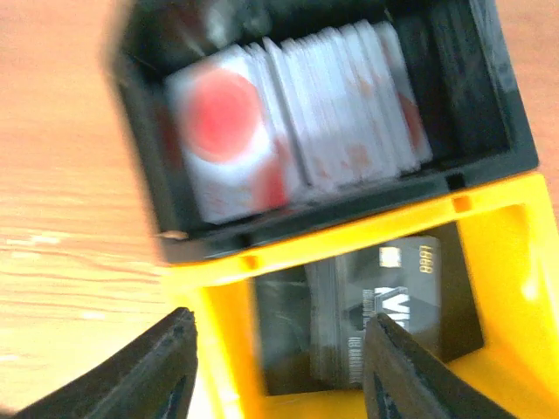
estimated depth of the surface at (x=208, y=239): 14.5 cm
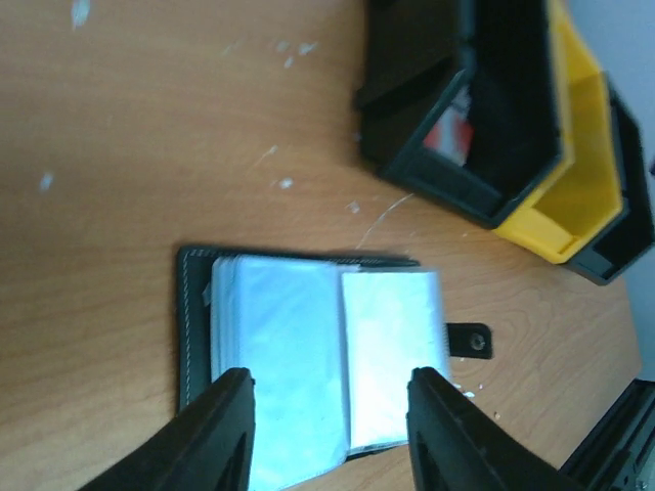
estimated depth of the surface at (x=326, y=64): 24.0 cm
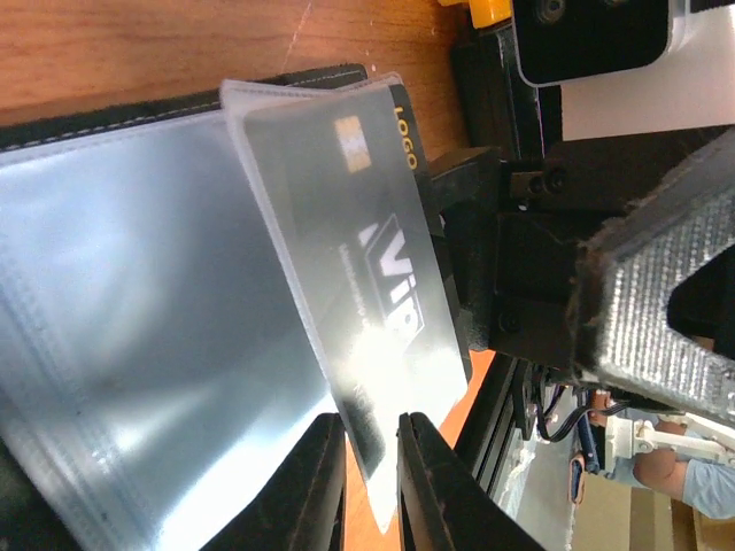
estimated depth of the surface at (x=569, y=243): 13.3 cm
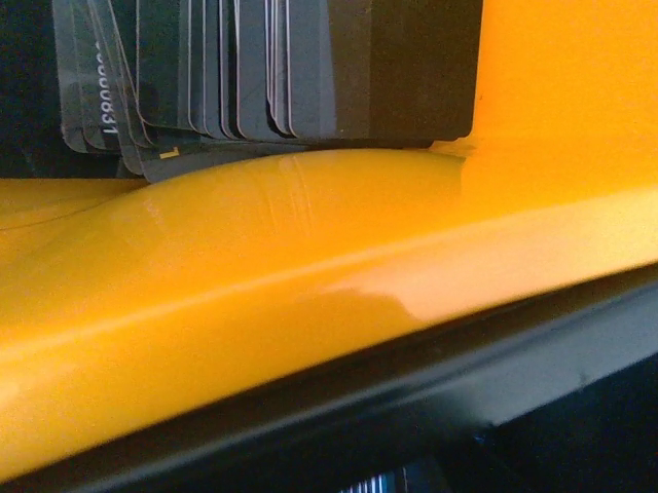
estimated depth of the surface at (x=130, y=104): 8.0 cm
